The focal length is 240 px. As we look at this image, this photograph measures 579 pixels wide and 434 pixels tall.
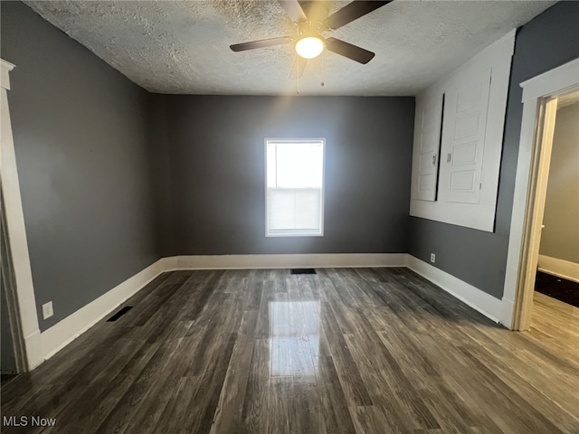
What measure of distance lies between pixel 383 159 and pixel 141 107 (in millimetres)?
3638

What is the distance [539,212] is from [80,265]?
4.12m

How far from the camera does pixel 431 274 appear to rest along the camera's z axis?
3434mm

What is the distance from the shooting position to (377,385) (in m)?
1.61

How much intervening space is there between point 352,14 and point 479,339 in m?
2.74

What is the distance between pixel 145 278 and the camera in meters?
3.35

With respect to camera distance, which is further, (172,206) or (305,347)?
(172,206)

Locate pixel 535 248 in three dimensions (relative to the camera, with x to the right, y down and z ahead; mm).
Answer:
(2147, 273, 2137)

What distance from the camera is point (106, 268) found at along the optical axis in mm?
2609

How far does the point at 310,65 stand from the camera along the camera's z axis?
2764 millimetres

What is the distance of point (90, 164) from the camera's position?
95.1 inches

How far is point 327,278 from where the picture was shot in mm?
3525

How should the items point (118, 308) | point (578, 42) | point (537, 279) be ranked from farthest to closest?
point (537, 279)
point (118, 308)
point (578, 42)

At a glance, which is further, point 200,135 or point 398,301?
point 200,135

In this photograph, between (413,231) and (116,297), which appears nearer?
(116,297)

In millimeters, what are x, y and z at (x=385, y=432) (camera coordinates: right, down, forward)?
(511, 1145, 1297)

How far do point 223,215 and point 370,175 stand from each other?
2.46 metres

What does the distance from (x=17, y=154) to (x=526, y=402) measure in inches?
146

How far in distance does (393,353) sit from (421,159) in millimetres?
2834

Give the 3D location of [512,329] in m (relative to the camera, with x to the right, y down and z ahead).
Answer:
(2.04, 1.03, 2.23)

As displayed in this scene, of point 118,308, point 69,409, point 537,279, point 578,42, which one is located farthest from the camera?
point 537,279

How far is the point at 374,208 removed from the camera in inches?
158

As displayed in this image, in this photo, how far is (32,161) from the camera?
183 cm
